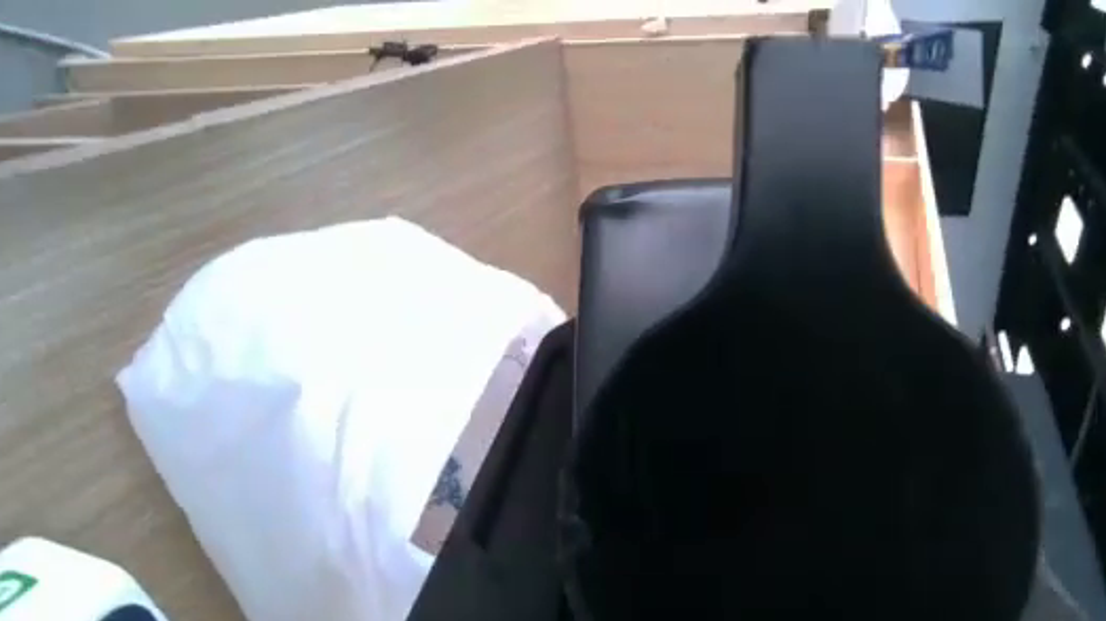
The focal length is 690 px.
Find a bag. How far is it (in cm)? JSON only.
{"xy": [309, 372], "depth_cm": 29.2}
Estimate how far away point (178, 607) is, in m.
0.332
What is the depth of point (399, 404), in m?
0.293
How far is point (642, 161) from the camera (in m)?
0.708
